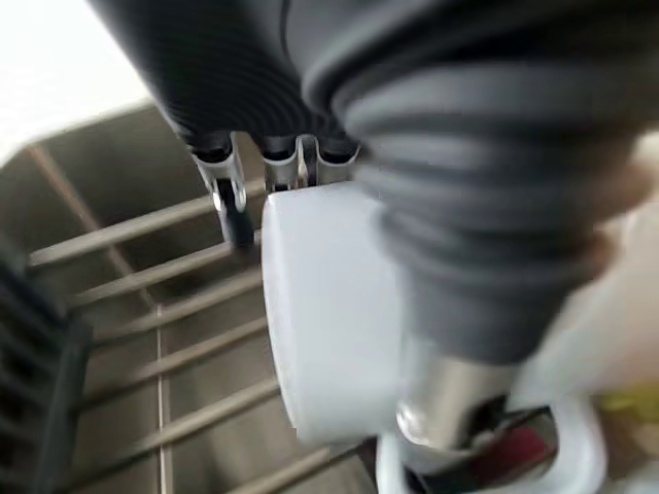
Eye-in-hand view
I need the actual distance from pixel column 523, row 243 to pixel column 214, row 134, not the on-screen one. (Unit: mm) Just the number. -> 103
Which sits closer to the camera, pixel column 409, row 446 or pixel column 523, row 243, in this frame? -> pixel column 523, row 243
Is pixel column 390, row 409 nearer the camera than pixel column 639, row 195, or is it the reverse? -> pixel column 639, row 195
How distant is pixel column 409, row 446 from pixel column 298, row 76 (mm)? Just the number. -> 111
